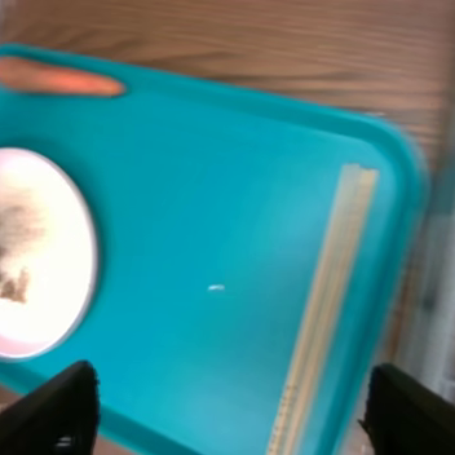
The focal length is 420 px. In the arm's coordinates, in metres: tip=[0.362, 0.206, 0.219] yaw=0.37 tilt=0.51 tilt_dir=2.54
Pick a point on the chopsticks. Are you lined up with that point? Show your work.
Chopsticks: pixel (327, 310)
Where the gripper would land: (323, 274)
Error right in the image ~ 0.003 m
Error up in the image ~ -0.027 m
Image right, in the arm's axes = (cos(yaw), sin(yaw)) = (cos(0.37), sin(0.37)) = (0.932, 0.362)
Image up, in the arm's axes = (-sin(yaw), cos(yaw)) = (-0.362, 0.932)
Move = error right * image right + error up * image up = 0.003 * (0.932, 0.362) + (-0.027) * (-0.362, 0.932) = (0.013, -0.024) m
Goal = tip + move = (0.362, 0.206) + (0.013, -0.024) = (0.375, 0.182) m
Distance to move = sqrt(0.013**2 + (-0.024)**2) = 0.027 m
Lined up (within 0.02 m)? 0.027 >= 0.02, so no
